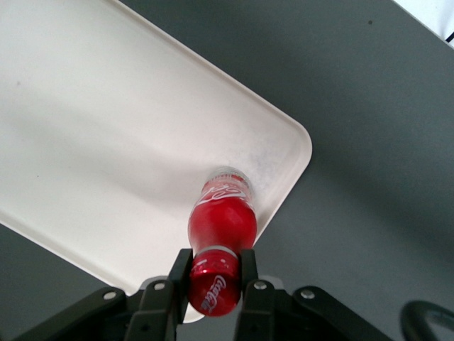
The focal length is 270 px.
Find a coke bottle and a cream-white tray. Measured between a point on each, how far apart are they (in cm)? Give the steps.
Coke bottle: at (221, 221), depth ≈ 16.2 cm
Cream-white tray: at (100, 121), depth ≈ 29.7 cm
Offset across the image ≈ 16.1 cm
Depth offset = 29.7 − 16.2 = 13.5 cm
Distance = √(offset across the image² + depth offset²) = √(16.1² + 13.5²) = 21.0 cm
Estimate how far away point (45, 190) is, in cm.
30.0
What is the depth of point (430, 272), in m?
0.343
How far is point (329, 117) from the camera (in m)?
0.315
